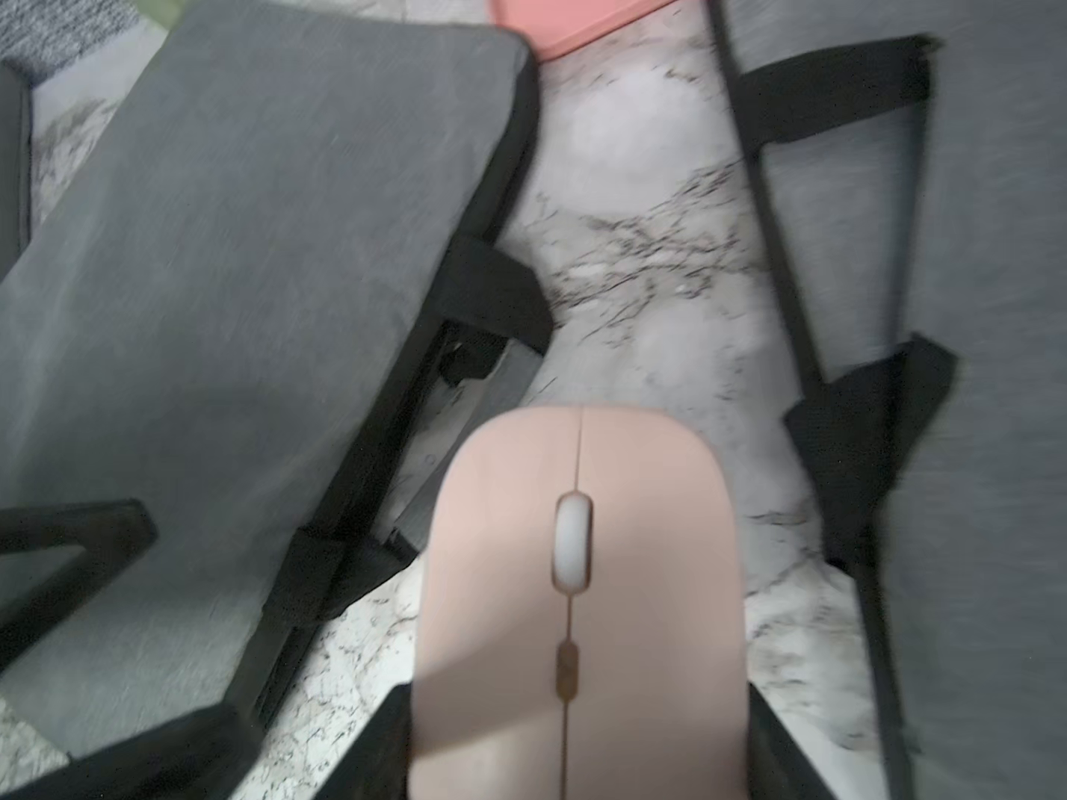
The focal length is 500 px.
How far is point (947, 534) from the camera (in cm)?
13.8
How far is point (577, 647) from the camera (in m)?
0.088
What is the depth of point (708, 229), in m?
0.237
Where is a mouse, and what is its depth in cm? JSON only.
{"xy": [578, 667], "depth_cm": 8.8}
